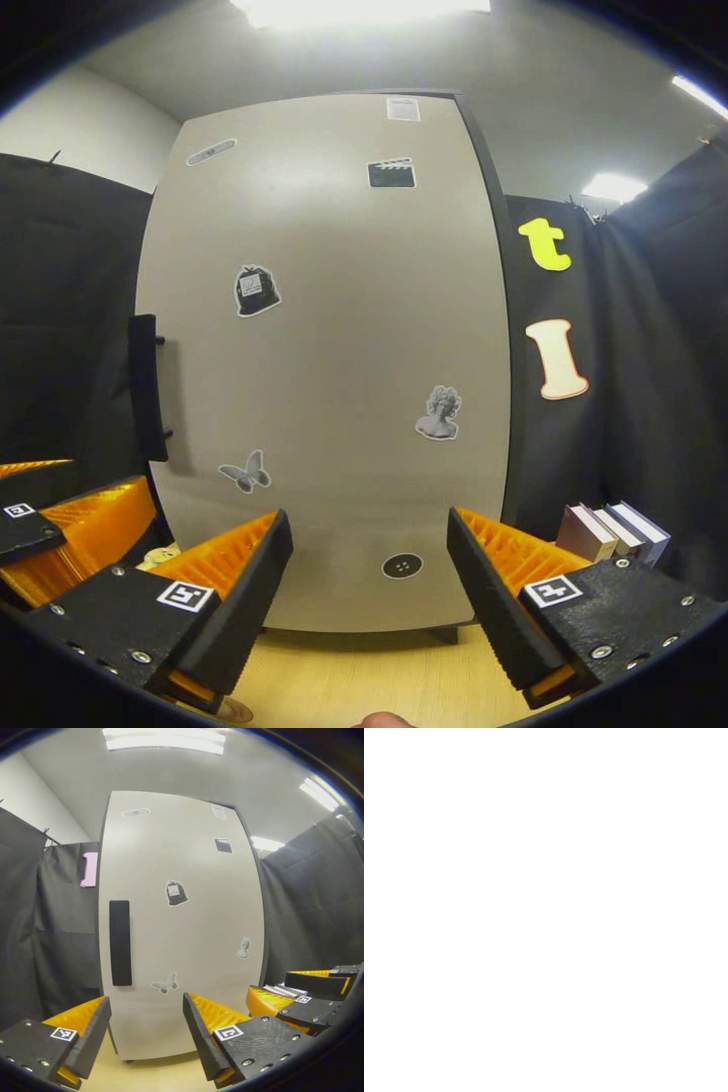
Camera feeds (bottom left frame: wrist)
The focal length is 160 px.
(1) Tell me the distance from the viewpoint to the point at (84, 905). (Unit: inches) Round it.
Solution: Around 35 in.
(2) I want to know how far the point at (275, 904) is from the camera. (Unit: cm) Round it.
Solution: Around 115 cm.
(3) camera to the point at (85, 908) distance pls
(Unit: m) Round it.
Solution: Around 0.89 m.
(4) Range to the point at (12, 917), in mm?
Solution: Around 519 mm.
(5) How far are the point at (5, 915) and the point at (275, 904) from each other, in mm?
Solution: Around 1819 mm.
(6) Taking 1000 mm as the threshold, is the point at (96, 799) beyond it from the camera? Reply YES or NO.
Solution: YES.
